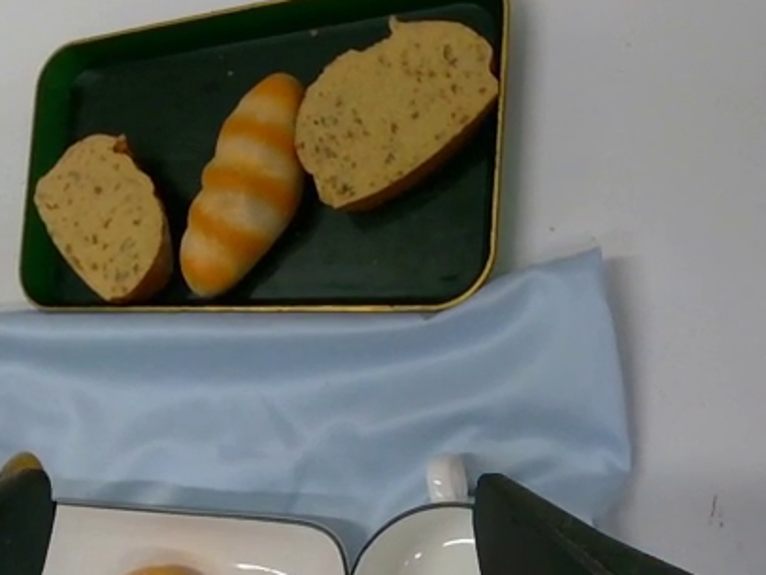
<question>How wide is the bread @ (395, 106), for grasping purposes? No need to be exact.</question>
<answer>about 11 centimeters</answer>
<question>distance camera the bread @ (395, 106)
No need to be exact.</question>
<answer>about 38 centimeters</answer>
